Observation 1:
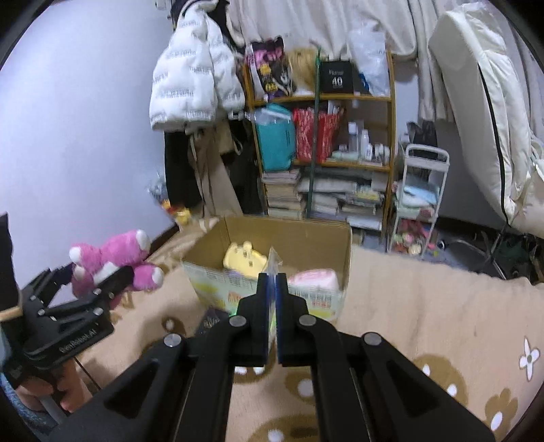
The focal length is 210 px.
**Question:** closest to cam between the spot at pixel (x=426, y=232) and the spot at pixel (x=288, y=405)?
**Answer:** The spot at pixel (x=288, y=405).

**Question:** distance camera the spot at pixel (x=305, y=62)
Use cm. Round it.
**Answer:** 74cm.

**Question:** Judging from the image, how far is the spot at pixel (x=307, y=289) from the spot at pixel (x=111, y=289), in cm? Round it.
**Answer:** 20cm.

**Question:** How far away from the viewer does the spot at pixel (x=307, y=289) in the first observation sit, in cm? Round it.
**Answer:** 23cm.

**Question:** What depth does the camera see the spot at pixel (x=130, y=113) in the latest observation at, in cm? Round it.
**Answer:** 89cm.

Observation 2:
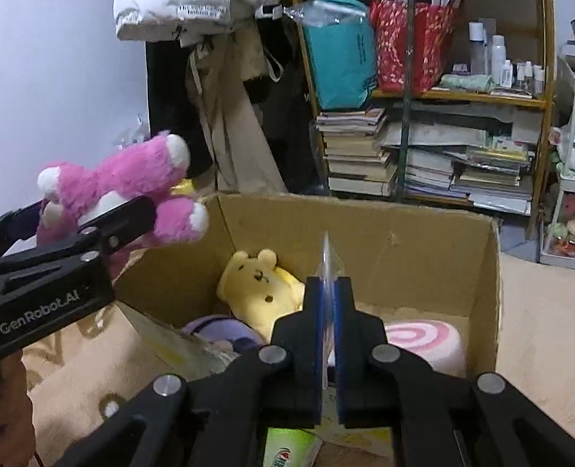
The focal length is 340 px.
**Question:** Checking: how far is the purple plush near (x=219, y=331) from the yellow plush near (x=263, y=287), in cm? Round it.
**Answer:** 7cm.

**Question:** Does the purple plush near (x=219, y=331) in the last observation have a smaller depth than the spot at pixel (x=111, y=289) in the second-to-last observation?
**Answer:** No.

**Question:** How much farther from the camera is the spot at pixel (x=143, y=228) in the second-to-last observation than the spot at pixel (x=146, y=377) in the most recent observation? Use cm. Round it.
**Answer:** 87cm.

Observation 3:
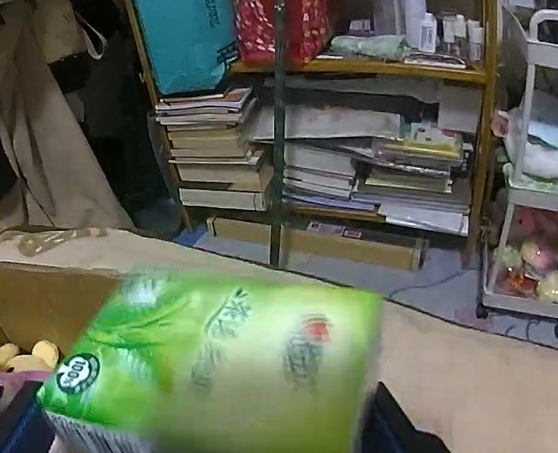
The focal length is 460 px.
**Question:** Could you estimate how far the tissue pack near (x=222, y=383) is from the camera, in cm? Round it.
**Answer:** 9cm.

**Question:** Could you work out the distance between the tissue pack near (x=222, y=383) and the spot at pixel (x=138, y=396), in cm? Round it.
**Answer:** 2cm.

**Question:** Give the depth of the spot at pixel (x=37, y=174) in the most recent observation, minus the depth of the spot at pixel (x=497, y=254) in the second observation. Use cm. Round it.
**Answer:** 80cm.

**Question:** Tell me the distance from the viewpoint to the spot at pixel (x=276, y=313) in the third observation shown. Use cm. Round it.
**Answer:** 10cm.

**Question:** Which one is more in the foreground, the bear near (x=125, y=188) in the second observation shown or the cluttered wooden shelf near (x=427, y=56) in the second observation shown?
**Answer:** The bear.

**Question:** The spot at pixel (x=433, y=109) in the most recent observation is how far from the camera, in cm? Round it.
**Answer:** 89cm.

